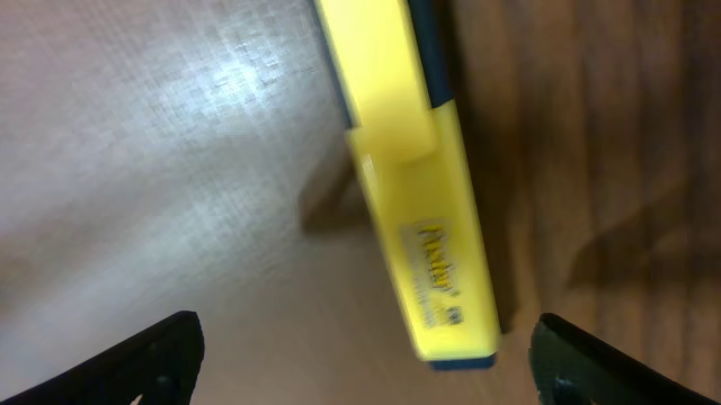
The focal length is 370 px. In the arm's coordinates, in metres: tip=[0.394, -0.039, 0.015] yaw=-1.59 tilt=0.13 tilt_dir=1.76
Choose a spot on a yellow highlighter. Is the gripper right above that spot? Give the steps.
Yellow highlighter: pixel (381, 35)
Where the gripper would land: (370, 270)
Gap right in the image ≈ 0.003 m
Gap up in the image ≈ 0.071 m
Image right, in the arm's axes = (cos(yaw), sin(yaw)) = (cos(-1.59), sin(-1.59)) = (-0.019, -1.000)
Image up, in the arm's axes = (-sin(yaw), cos(yaw)) = (1.000, -0.019)
Move = gap right * image right + gap up * image up = 0.003 * (-0.019, -1.000) + 0.071 * (1.000, -0.019) = (0.071, -0.004) m
Target = tip + move = (0.394, -0.039) + (0.071, -0.004) = (0.465, -0.043) m
Distance to move = sqrt(0.071^2 + (-0.004)^2) = 0.071 m
Lined up (within 0.02 m)? 0.071 >= 0.02, so no
